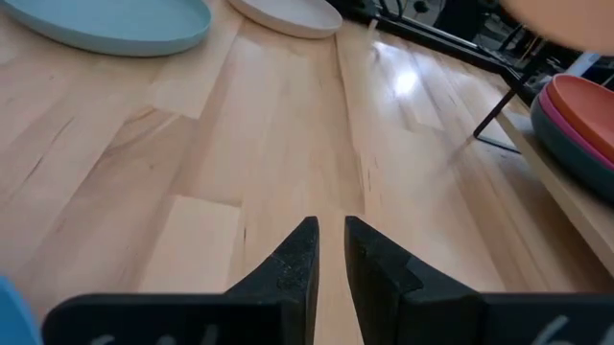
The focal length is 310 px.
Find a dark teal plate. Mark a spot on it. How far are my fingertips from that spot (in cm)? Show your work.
Where the fingertips would meet: at (336, 227), depth ~ 10.9 cm
Dark teal plate: at (596, 176), depth ~ 26.4 cm
Forward = object depth - fingertip depth = 26.4 - 10.9 = 15.5 cm
Right of the fingertips ~ 23.8 cm
Down from the fingertips ~ -1.7 cm
Straight-line distance = sqrt(forward**2 + right**2 + down**2) = sqrt(15.5**2 + 23.8**2 + (-1.7)**2) = 28.5 cm
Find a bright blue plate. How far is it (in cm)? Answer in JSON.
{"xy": [132, 28], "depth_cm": 30.5}
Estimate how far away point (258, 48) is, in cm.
36.9
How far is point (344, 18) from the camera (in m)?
0.56
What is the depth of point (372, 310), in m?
0.07
